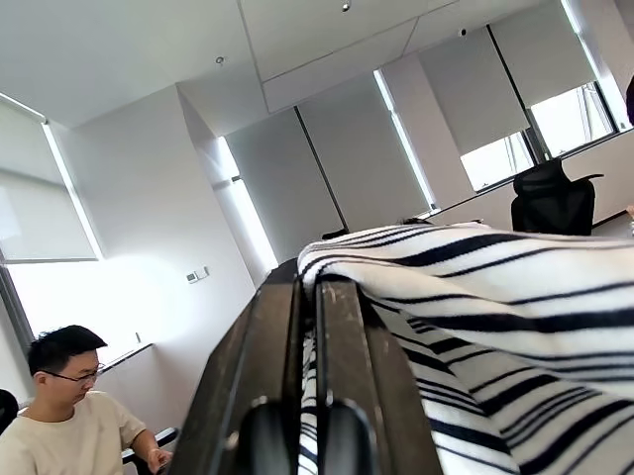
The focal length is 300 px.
Between pixel (431, 387) and pixel (57, 453), the lens is nearest to pixel (431, 387).
From the lens, pixel (579, 276) is about 75 millimetres away.
Pixel (381, 303) has a depth from the camera of 82 millimetres.
Pixel (471, 397) lies at roughly 94 millimetres from the camera.
